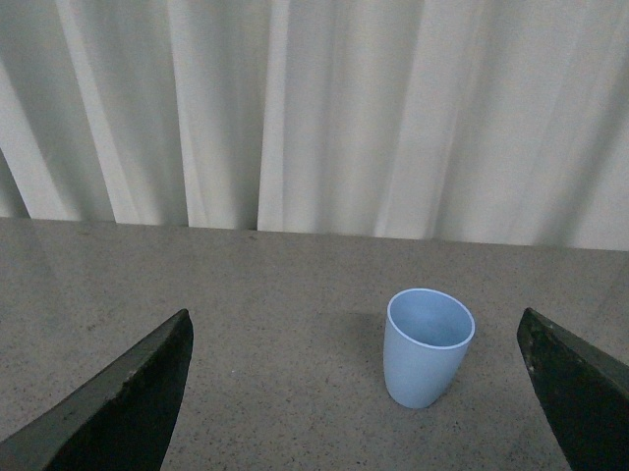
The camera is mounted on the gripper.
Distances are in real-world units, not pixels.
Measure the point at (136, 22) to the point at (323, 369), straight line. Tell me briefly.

That's roughly 51.5 cm.

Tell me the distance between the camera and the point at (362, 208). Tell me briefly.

66.2 cm or so.

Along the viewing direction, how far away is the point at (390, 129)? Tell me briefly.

It's 58.6 cm away.

